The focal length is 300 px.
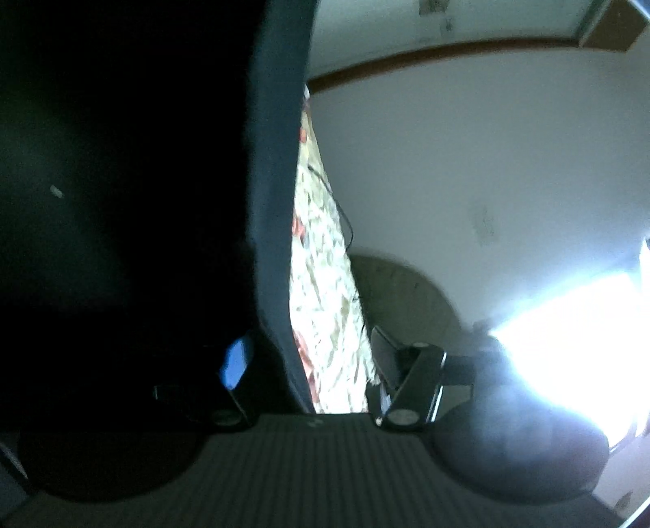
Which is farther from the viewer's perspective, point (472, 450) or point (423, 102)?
point (423, 102)

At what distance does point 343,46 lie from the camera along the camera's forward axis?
1028 mm

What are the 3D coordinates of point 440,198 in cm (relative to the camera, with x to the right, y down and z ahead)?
(49.8, -22.9, 110.4)

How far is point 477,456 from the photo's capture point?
1.60 inches

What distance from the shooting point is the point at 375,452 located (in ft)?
0.15

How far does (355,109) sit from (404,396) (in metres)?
1.32

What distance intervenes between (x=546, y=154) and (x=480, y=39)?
0.65m

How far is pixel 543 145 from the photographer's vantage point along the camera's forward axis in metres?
1.01

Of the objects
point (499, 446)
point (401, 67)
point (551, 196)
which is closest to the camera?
point (499, 446)

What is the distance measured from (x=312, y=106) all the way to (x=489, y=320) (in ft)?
3.88

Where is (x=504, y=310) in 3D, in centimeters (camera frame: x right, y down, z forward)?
(76.8, 21.9, 103.5)

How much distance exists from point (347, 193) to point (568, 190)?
3.361 ft

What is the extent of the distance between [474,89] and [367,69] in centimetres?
50.3

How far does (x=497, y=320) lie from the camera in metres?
1.04

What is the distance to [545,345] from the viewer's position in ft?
3.29

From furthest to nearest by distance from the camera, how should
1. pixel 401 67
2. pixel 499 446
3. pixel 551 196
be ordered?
pixel 401 67 > pixel 551 196 > pixel 499 446

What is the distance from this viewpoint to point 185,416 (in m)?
0.05

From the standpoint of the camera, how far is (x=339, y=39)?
3.217 feet

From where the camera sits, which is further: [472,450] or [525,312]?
[525,312]

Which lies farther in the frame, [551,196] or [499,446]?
[551,196]

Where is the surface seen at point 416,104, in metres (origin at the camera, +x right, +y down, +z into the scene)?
(0.440, -0.659, 1.139)

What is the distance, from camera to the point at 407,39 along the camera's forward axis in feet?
3.35

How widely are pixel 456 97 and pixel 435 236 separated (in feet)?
2.14
